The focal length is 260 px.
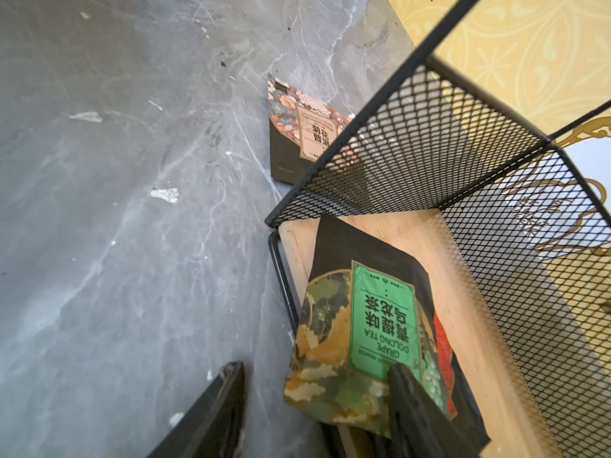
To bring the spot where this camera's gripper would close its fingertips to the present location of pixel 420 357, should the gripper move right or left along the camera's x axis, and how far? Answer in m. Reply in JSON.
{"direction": "right", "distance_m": 0.047}

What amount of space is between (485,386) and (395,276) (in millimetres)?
102

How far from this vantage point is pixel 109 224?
0.328ft

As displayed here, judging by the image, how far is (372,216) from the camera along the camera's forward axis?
0.575 feet

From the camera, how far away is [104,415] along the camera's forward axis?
78 millimetres

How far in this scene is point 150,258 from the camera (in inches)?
4.03

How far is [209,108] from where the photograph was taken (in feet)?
0.495

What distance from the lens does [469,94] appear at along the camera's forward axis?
0.088 meters

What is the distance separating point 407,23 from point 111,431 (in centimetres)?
61.2

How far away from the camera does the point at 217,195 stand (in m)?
0.130

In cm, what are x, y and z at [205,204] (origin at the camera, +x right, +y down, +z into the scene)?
(-4.8, -1.1, 12.4)

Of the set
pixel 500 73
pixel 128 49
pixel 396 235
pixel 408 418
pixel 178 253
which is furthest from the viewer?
pixel 500 73

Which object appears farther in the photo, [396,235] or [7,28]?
[396,235]

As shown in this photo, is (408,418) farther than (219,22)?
No

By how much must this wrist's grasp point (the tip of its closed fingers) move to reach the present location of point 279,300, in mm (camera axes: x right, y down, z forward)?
(-15, -19, 29)

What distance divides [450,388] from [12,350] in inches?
6.33

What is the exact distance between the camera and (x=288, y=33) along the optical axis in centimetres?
23.8

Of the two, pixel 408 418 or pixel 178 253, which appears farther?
pixel 178 253

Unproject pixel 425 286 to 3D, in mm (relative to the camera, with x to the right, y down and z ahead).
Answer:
(66, 29, 138)

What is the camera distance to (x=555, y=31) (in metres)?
0.326

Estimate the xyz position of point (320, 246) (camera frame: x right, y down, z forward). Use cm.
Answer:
(0.8, 0.8, 12.2)

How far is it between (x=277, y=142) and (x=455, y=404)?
0.532 feet

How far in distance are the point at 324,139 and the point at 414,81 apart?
0.422 ft

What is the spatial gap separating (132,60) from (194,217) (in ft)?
0.291

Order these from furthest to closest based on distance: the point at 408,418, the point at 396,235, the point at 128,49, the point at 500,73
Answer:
the point at 500,73
the point at 396,235
the point at 128,49
the point at 408,418

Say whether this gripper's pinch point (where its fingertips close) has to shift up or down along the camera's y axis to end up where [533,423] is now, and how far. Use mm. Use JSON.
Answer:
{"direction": "down", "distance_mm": 72}

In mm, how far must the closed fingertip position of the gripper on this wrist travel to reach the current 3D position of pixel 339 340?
16
